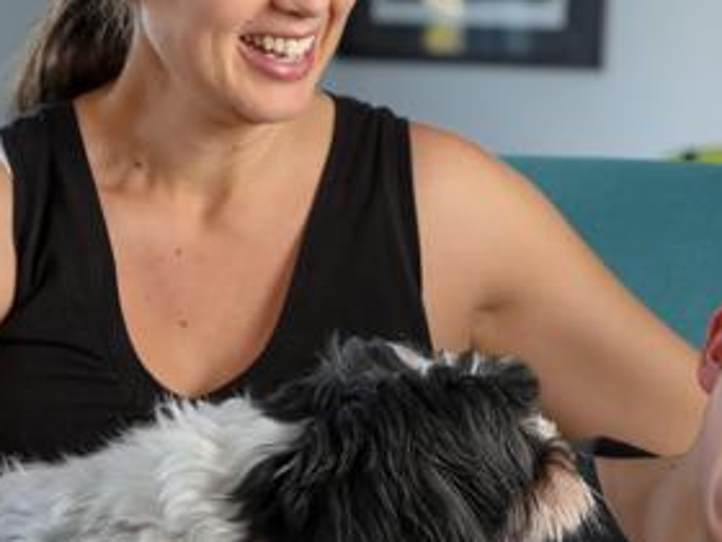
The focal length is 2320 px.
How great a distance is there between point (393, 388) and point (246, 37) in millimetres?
567

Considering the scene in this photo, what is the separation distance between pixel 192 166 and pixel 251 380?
0.24m

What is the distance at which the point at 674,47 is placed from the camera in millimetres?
7072

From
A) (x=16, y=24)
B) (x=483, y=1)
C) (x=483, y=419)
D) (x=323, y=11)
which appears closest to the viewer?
(x=483, y=419)

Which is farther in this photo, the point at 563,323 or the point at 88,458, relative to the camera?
the point at 563,323

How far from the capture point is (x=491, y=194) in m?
2.24

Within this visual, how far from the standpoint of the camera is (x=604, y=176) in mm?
2633

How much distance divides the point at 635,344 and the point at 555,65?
4.99 metres

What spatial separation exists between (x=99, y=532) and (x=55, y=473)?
14 centimetres

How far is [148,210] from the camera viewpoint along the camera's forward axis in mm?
2200

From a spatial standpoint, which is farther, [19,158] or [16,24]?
[16,24]

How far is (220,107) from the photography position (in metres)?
2.11

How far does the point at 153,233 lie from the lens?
219 cm

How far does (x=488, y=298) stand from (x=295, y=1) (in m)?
0.38

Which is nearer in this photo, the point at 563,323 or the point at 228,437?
the point at 228,437

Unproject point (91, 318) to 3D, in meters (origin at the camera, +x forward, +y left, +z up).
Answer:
(2.11, 0.25, -0.04)

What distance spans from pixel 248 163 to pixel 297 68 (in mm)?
168

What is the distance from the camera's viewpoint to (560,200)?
261 centimetres

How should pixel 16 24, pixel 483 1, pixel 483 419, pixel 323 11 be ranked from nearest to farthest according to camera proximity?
pixel 483 419
pixel 323 11
pixel 16 24
pixel 483 1

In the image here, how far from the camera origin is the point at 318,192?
2225 millimetres

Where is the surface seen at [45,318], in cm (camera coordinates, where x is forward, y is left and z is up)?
(210, 29, -4)

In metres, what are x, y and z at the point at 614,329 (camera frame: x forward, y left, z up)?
(2.18, -0.24, -0.05)

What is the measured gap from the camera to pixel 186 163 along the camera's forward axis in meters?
2.19
